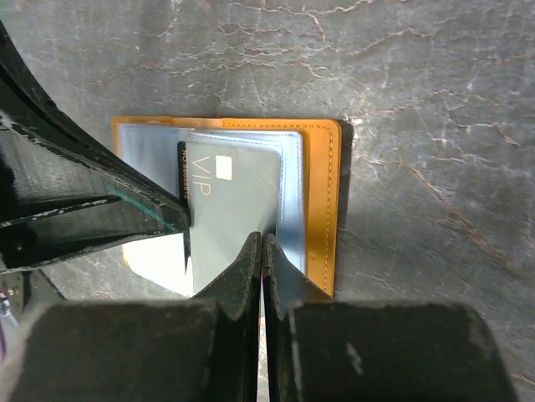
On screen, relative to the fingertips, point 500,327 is lower.
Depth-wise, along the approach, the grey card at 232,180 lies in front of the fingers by 2.5 centimeters.
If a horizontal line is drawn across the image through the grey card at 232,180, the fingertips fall below it.
